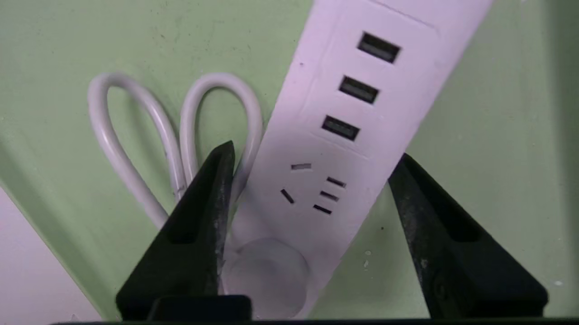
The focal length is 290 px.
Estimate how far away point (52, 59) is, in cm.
14.1
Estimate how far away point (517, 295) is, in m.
0.064
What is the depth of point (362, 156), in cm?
10.0
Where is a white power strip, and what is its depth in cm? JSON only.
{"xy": [381, 48], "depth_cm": 8.6}
